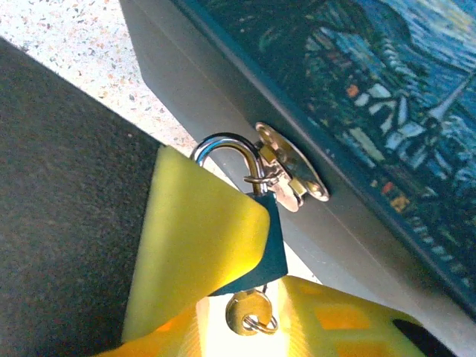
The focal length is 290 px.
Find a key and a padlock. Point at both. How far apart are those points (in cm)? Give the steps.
Key: pixel (245, 310), depth ≈ 8.6 cm
Padlock: pixel (223, 138), depth ≈ 8.1 cm
Offset in the image plane ≈ 5.0 cm
Depth offset = 8.6 - 8.1 = 0.5 cm
Distance = sqrt(offset in the image plane^2 + depth offset^2) = sqrt(5.0^2 + 0.5^2) = 5.0 cm
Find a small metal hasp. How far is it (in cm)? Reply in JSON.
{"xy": [291, 172], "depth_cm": 7.6}
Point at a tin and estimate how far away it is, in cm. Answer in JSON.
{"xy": [387, 97], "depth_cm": 6.5}
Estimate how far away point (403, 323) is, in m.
0.062
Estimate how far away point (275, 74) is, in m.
0.064
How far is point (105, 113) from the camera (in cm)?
4.5
